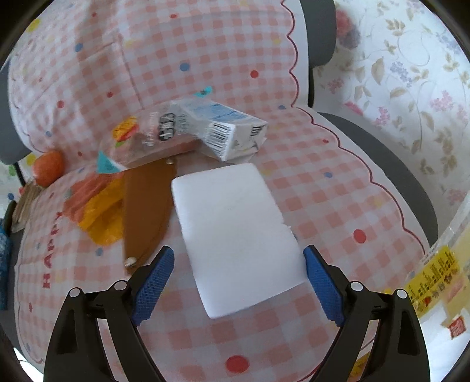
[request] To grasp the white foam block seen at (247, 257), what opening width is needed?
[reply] about 2.6 inches
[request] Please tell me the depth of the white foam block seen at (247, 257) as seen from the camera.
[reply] about 4.1 inches
